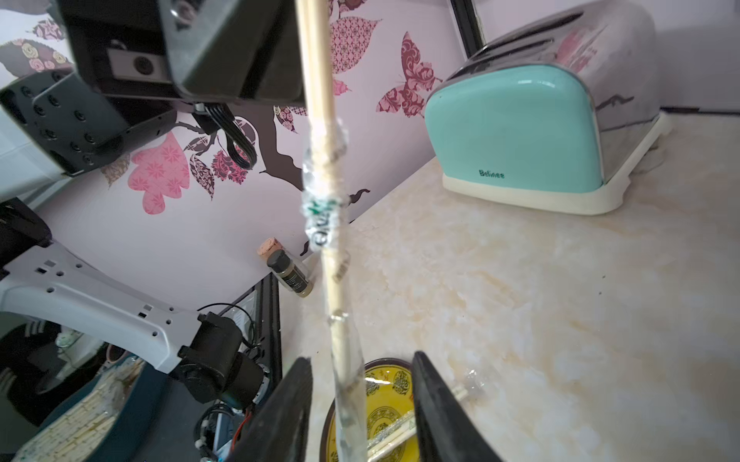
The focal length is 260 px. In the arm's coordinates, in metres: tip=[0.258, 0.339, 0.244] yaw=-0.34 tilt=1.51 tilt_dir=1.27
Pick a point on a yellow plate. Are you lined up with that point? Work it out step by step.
Yellow plate: at (389, 372)
Spot straight below the gripper: below the image
Offset right in the image ≈ -0.081 m
Offset up in the image ≈ 0.135 m
Image right, in the arm's axes = (cos(yaw), sin(yaw)) = (cos(-0.34), sin(-0.34)) = (0.943, -0.333)
Image up, in the arm's axes = (-sin(yaw), cos(yaw)) = (0.333, 0.943)
Move = offset right · image right + offset up · image up = -0.081 · (0.943, -0.333) + 0.135 · (0.333, 0.943) = (-0.031, 0.154) m
Goal = tip + move = (0.258, 0.339) + (-0.031, 0.154) = (0.227, 0.493) m
Distance to move = √((-0.031)² + 0.154²) = 0.157 m
Lined up (within 0.02 m)? 0.157 ≥ 0.02, so no
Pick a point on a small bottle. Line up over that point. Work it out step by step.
Small bottle: at (281, 263)
Spot straight below the gripper: below the image
Offset right in the image ≈ -0.254 m
Offset up in the image ≈ 0.344 m
Image right, in the arm's axes = (cos(yaw), sin(yaw)) = (cos(-0.34), sin(-0.34)) = (0.943, -0.333)
Image up, in the arm's axes = (-sin(yaw), cos(yaw)) = (0.333, 0.943)
Move = offset right · image right + offset up · image up = -0.254 · (0.943, -0.333) + 0.344 · (0.333, 0.943) = (-0.125, 0.409) m
Goal = tip + move = (0.258, 0.339) + (-0.125, 0.409) = (0.133, 0.748) m
Distance to move = √((-0.125)² + 0.409²) = 0.428 m
Lined up before the move (within 0.02 m)? 0.428 ≥ 0.02, so no
